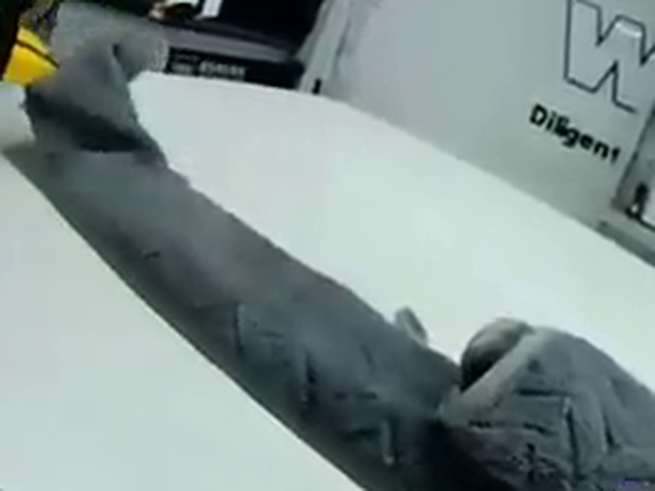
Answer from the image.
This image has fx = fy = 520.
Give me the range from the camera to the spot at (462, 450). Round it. 19 cm.
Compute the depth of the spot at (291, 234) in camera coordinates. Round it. 41 cm.
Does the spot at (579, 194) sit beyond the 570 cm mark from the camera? No.
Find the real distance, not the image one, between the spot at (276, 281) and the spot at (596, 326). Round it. 37 cm.
